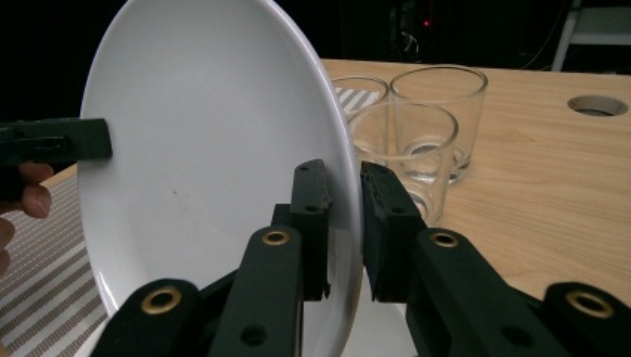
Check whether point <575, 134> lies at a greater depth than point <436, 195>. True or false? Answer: true
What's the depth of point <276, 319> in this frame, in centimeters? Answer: 4.9
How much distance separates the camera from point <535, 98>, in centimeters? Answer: 37.1
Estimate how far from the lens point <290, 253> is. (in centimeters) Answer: 6.4
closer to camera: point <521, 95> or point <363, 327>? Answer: point <363, 327>
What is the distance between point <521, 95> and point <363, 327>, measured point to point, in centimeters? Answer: 34.6
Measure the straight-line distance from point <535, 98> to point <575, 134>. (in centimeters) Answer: 8.1
